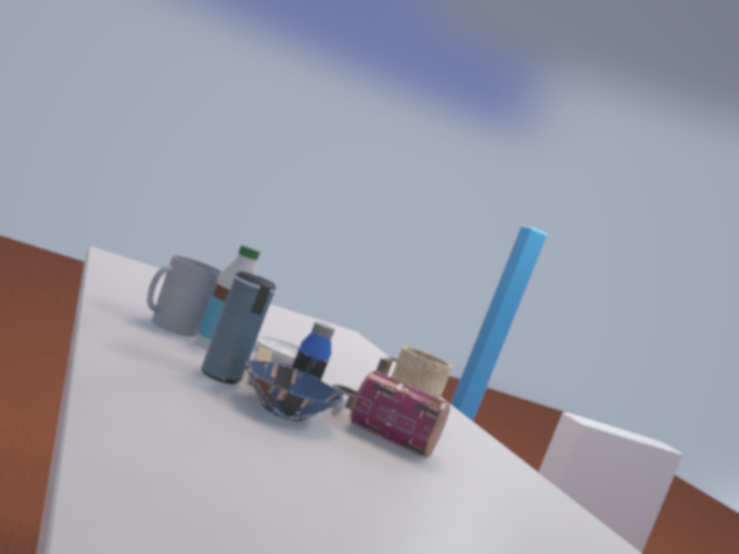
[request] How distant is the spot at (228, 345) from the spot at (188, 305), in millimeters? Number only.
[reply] 186
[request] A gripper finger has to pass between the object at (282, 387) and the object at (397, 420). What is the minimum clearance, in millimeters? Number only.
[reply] 21
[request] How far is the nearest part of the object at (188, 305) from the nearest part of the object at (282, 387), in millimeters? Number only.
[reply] 192
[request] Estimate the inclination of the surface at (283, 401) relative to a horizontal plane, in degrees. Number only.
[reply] 48
